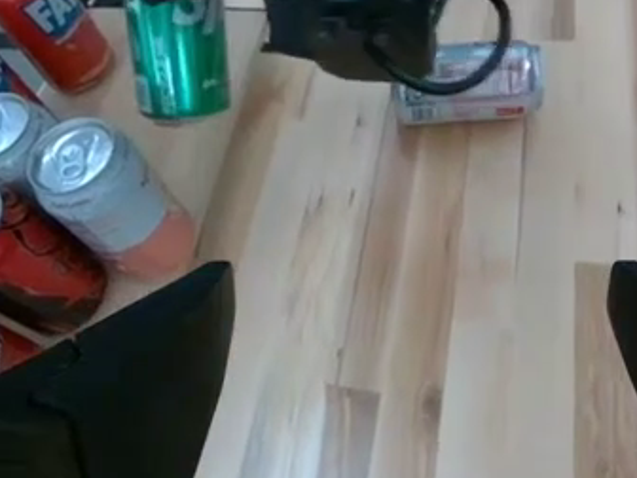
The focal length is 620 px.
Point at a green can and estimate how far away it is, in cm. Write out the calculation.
Pixel: (177, 27)
Endpoints: (173, 1), (186, 120)
Apparent size = √((186 - 173)² + (120 - 1)²) = 120 px
Physical size ≈ 6.2 cm
Distance = focal length · physical size / apparent size = 620 · 6.2 / 120 = 32.0 cm
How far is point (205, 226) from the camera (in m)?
0.524
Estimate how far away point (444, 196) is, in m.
0.512
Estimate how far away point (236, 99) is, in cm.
53.7
